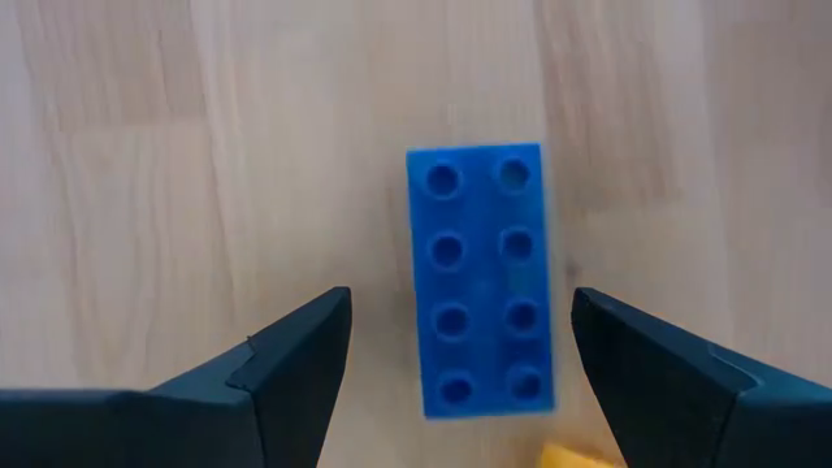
What's the range from the camera to the blue block at (484,278)? Measure in cm. 9.7 cm
Work out how long the blue block at (484,278) is. Measure in cm. 6.2 cm
Tell me how wide the blue block at (484,278) is. Measure in cm. 3.2 cm
